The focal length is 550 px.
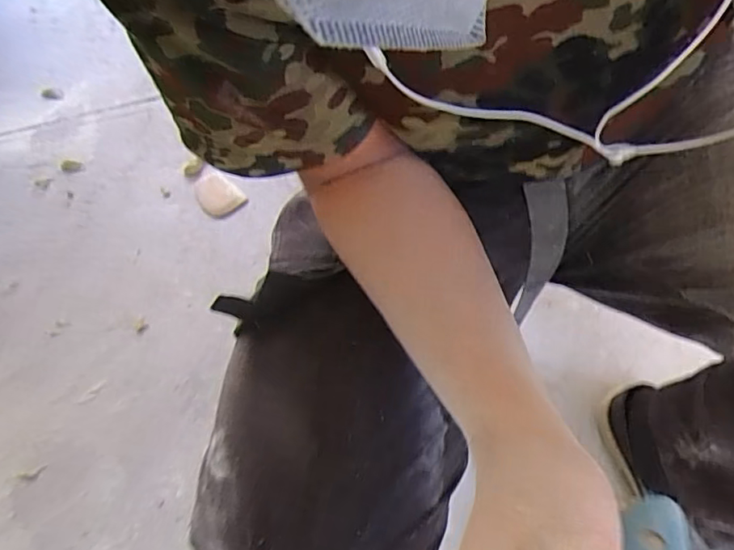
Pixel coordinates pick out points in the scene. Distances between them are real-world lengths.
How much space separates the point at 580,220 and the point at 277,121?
248mm

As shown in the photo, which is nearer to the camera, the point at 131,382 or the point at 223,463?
the point at 223,463

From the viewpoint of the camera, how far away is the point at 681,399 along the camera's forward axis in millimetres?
490

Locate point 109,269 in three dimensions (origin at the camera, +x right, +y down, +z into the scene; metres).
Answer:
(-0.416, -0.008, 0.889)

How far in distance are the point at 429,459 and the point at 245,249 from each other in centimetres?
57.9

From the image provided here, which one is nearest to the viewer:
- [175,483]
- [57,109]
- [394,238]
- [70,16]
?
[394,238]

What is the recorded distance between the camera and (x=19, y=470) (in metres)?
0.68

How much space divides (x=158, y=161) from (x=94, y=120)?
0.23 m

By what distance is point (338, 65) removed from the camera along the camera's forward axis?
0.975 feet

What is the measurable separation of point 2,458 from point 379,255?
627 millimetres

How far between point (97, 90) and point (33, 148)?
210 millimetres

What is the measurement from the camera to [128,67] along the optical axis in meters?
1.25

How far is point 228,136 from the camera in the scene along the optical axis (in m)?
0.34

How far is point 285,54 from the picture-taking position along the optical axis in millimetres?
291

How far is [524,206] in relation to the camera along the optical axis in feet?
1.38

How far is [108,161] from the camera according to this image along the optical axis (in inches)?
40.82

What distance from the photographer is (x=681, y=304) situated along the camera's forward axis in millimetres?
352

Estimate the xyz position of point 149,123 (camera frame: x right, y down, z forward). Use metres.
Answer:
(-0.436, -0.303, 1.100)

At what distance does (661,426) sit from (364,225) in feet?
1.23

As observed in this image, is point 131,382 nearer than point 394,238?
No

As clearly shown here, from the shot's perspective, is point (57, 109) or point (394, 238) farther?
point (57, 109)

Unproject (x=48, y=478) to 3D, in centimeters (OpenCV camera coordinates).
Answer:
(-39.2, 25.0, 67.7)

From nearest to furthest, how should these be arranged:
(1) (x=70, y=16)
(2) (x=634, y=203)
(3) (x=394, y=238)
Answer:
(3) (x=394, y=238), (2) (x=634, y=203), (1) (x=70, y=16)
